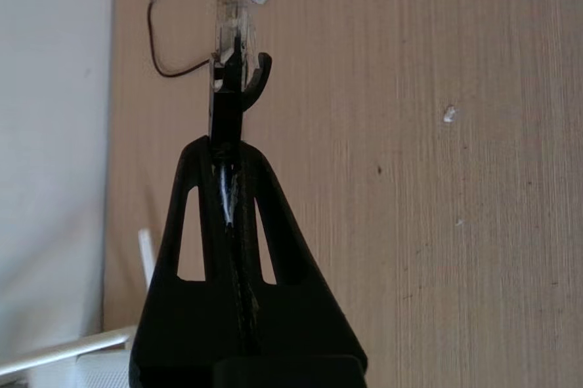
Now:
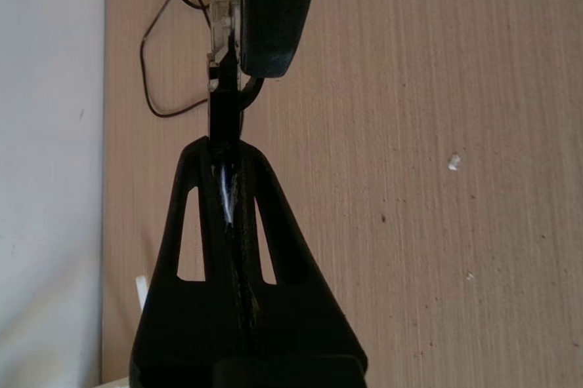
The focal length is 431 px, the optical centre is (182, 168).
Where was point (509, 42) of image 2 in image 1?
out of view
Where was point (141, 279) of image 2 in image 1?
[144, 233]
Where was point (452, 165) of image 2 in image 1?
[447, 117]
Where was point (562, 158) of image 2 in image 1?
[552, 108]
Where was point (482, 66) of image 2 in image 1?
[480, 21]
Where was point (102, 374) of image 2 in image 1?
[103, 324]
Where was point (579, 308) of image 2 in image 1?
[559, 248]
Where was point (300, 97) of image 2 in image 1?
[303, 55]
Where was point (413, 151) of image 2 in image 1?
[411, 105]
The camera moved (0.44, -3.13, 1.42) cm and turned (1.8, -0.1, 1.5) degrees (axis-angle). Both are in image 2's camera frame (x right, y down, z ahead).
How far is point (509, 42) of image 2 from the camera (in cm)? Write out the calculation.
Match in image 1: out of view, so can't triangulate
Depth ~ 29.1 cm
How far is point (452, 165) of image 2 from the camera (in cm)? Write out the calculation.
Match in image 1: (447, 117)
Lens distortion: small
Without the rotation = (447, 117) rotated by (-1.8, 0.1, -1.5) degrees = (446, 124)
Disparity in y = 124 - 165 = -41 px
Pixels from centre = 124 - 168 = -44 px
Depth = (focal length * move down - pixels from centre * move ahead) / disparity = (431 * (-3.13) - (-44) * 1.42) / (-41) = (-1349.03 - (-62.48)) / (-41) = -1286.55 / (-41) = 31.4 cm
